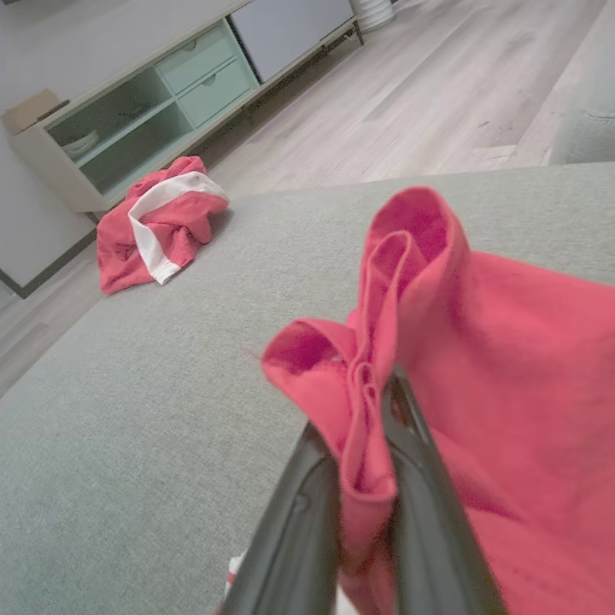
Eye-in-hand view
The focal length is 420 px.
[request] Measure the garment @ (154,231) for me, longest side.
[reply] 0.17 m
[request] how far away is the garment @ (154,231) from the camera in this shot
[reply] 0.42 m
